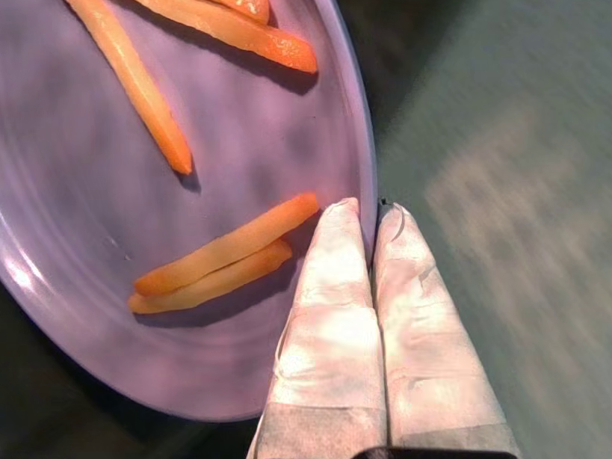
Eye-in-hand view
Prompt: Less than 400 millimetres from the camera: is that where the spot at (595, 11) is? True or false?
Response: true

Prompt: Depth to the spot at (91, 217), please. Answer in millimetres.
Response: approximately 202 millimetres

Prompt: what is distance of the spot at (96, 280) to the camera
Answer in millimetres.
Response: approximately 203 millimetres

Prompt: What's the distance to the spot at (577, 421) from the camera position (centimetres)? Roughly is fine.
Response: approximately 23 centimetres

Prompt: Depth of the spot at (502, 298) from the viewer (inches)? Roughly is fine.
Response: approximately 9 inches

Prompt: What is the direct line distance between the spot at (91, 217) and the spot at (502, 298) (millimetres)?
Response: approximately 188 millimetres

